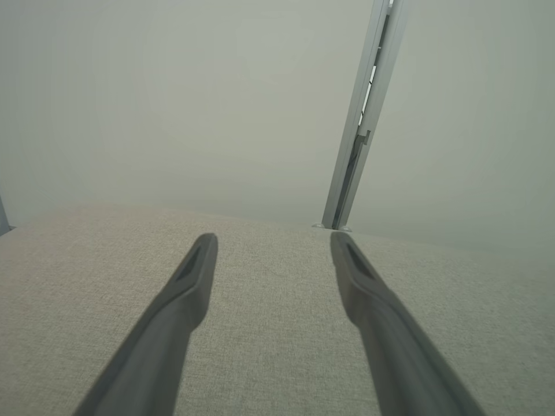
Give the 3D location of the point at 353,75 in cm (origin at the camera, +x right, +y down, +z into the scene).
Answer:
(17.1, -29.6, 64.4)

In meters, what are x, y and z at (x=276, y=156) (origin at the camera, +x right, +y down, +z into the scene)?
(-0.001, -0.128, 0.718)

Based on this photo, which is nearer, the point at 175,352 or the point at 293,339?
the point at 175,352

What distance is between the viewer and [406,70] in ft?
2.10

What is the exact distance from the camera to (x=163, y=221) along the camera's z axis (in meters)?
0.42

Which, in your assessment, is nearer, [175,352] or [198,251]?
[175,352]

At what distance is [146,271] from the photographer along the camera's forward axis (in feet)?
1.00

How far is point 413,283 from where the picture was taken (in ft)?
1.15

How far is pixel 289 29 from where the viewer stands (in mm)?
617

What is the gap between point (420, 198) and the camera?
2.440 ft

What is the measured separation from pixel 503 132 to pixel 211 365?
0.81 metres

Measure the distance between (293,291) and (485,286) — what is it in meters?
0.27

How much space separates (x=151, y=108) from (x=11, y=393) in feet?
2.11

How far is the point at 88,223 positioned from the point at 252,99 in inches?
17.44

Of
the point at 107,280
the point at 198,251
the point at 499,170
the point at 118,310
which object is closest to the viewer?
the point at 198,251

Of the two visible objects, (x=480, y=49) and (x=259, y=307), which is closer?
(x=259, y=307)

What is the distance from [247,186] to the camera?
751mm

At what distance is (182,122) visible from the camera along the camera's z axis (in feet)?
2.29

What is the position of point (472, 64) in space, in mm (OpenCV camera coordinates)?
(432, -319, 623)

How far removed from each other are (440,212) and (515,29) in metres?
0.43

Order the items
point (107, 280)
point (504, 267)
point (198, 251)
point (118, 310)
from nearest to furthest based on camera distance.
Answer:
point (198, 251), point (118, 310), point (107, 280), point (504, 267)

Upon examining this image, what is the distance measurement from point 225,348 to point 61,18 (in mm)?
799

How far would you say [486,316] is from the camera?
31.0 centimetres
